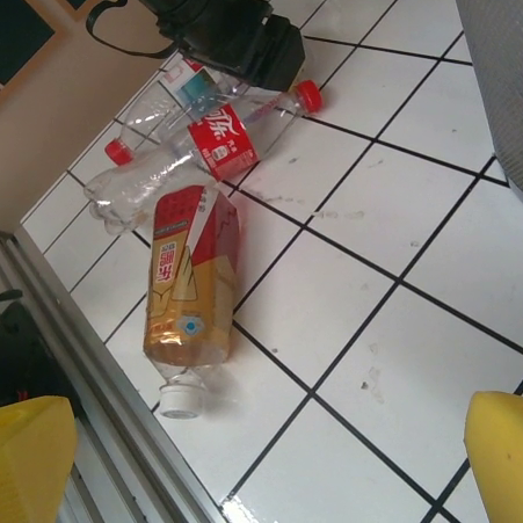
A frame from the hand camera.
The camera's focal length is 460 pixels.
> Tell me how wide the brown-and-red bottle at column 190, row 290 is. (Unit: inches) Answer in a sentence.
The real-world width of the brown-and-red bottle at column 190, row 290 is close to 2.6 in.
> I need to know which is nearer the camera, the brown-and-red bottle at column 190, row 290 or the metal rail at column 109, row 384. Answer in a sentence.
Looking at the brown-and-red bottle at column 190, row 290 and the metal rail at column 109, row 384, the camera sits closer to the brown-and-red bottle.
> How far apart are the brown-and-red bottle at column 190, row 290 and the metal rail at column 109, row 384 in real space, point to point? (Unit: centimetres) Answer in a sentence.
The straight-line distance between the brown-and-red bottle at column 190, row 290 and the metal rail at column 109, row 384 is 14.5 cm.
